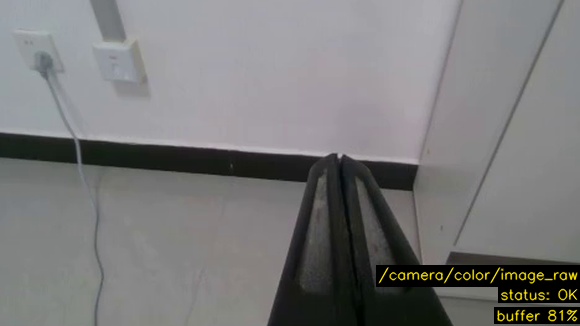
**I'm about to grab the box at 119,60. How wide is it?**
Around 71 millimeters, I'd say.

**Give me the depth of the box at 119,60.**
Roughly 631 millimeters.

